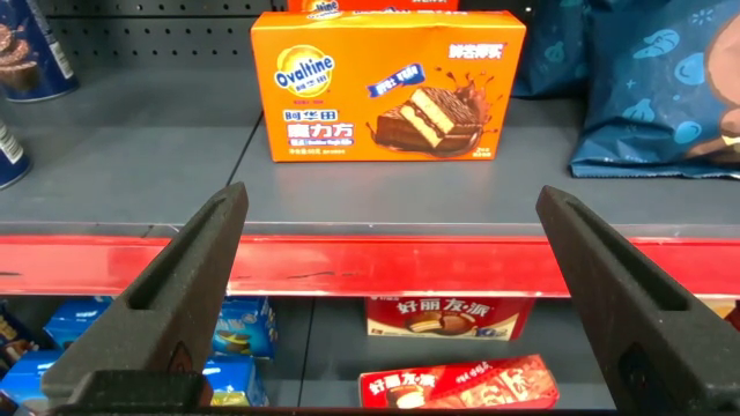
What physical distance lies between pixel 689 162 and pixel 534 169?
0.342ft

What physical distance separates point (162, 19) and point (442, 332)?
57.4 centimetres

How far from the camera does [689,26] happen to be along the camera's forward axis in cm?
25.1

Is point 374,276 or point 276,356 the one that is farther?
point 276,356

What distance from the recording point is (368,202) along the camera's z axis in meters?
0.266

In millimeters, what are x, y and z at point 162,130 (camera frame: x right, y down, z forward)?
(-190, -71, 351)

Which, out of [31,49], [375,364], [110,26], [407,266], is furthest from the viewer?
[375,364]

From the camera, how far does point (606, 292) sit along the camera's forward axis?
0.088 m

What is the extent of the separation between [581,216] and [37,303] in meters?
0.733

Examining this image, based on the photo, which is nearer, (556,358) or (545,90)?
(545,90)

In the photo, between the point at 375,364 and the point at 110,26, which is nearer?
the point at 110,26

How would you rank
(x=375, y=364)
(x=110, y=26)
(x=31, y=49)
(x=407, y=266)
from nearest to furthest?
(x=407, y=266) < (x=31, y=49) < (x=110, y=26) < (x=375, y=364)

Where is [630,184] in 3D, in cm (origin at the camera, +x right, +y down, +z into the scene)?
(19.2, -1.7, 27.9)

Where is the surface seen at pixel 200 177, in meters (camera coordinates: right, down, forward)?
(-0.129, -0.023, 0.292)

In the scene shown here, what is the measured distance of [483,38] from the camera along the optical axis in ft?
0.852

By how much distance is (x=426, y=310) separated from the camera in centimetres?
57.8

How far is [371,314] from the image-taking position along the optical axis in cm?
59.0

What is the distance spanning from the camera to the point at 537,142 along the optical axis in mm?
331

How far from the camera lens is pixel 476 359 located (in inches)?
23.03

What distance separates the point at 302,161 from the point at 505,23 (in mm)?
178

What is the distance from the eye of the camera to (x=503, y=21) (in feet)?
0.857

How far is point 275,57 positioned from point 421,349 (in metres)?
0.493

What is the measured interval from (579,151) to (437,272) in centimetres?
14.9
